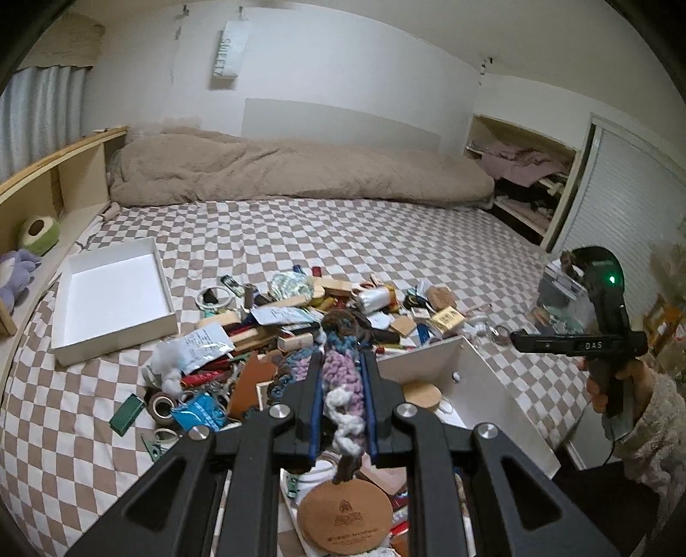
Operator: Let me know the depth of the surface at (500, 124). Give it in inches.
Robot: 47.3
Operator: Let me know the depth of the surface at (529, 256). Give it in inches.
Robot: 39.3
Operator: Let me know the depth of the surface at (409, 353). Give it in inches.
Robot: 13.1
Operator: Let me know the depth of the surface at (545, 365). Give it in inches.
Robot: 18.9
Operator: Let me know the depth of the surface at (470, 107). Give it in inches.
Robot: 55.9
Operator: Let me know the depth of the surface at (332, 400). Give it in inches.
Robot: 3.6
